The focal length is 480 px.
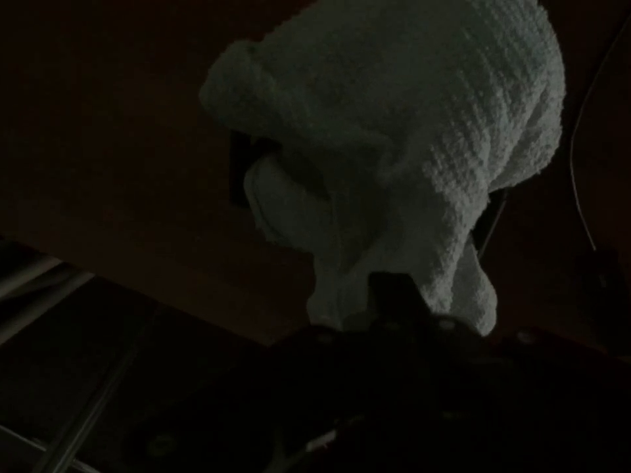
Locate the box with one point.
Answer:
[238,171]

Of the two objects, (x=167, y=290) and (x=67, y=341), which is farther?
(x=67, y=341)

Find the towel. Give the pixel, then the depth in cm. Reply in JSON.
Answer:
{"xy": [394, 132], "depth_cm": 17.6}

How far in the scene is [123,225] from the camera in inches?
19.98

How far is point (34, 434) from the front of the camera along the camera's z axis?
35.09 inches

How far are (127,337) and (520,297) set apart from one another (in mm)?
848

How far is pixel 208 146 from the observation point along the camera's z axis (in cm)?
41.3

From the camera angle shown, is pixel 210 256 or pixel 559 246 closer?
pixel 559 246

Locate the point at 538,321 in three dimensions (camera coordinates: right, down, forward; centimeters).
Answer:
(18.3, 7.0, 40.0)

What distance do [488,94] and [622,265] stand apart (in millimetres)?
253

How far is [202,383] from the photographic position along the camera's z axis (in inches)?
42.69

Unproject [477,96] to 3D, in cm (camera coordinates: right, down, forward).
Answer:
(5.6, -4.8, 16.8)

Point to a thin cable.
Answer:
(570, 157)

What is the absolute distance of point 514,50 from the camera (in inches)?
6.61

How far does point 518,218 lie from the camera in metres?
0.356

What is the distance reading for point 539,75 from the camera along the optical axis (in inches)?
6.72

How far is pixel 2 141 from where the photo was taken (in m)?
0.497

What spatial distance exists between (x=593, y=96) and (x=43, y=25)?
42.1 cm

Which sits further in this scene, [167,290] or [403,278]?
[167,290]
